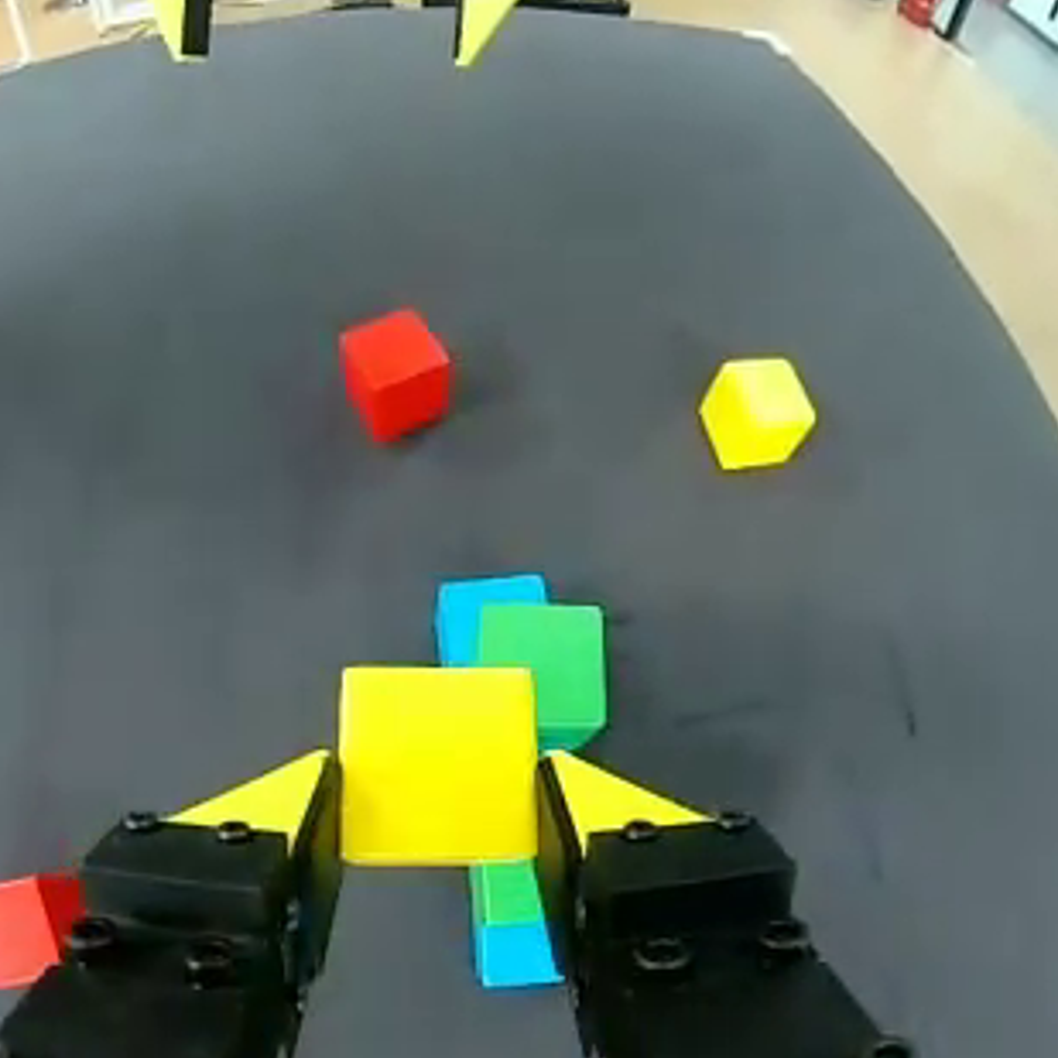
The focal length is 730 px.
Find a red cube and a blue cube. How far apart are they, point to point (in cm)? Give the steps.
Red cube: pixel (392, 354), depth ≈ 24.9 cm
Blue cube: pixel (453, 600), depth ≈ 20.3 cm
Gap in the image plane ≈ 8.2 cm
Depth gap = 24.9 - 20.3 = 4.6 cm
Straight-line distance = sqrt(gap in the image plane^2 + depth gap^2) = sqrt(8.2^2 + 4.6^2) = 9.4 cm
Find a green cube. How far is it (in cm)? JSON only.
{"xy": [552, 641], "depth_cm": 16.7}
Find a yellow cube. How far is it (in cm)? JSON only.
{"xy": [436, 744], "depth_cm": 10.8}
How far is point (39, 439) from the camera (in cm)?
25.7
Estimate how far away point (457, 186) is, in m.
0.35
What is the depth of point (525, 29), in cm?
46.2
